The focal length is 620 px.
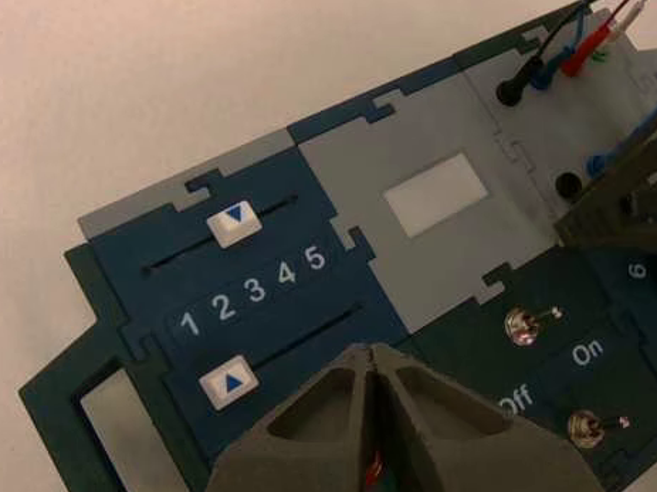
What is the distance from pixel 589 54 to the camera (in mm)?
316

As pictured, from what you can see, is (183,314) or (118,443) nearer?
(183,314)

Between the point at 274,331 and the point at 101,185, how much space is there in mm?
153

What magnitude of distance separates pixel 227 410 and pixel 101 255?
80mm

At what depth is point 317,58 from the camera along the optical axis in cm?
39.7

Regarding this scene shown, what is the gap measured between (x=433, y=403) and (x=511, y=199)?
215 mm

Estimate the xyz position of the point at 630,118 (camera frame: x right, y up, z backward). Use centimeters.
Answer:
(16.3, 6.9, -33.1)

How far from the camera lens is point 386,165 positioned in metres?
0.288

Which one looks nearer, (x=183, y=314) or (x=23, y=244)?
(x=183, y=314)

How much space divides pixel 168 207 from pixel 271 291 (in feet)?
0.182

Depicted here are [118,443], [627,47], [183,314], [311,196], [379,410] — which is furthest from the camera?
[627,47]

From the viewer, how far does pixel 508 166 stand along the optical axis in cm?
30.4

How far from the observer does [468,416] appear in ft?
0.315

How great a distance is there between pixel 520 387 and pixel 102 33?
0.305 meters

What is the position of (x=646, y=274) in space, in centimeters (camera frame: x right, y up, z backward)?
(15.9, -1.4, -30.5)

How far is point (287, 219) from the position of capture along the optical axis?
0.269 meters

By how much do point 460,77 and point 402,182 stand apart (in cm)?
6.9

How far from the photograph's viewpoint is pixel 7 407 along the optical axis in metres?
0.300

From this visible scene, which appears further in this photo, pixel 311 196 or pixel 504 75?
pixel 504 75

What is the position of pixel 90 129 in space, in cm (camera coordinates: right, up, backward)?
(-13.5, 6.6, -34.9)

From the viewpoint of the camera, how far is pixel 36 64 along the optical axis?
1.157ft

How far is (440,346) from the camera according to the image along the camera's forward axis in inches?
10.59

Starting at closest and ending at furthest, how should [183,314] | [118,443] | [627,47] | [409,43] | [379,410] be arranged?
[379,410] → [183,314] → [118,443] → [627,47] → [409,43]
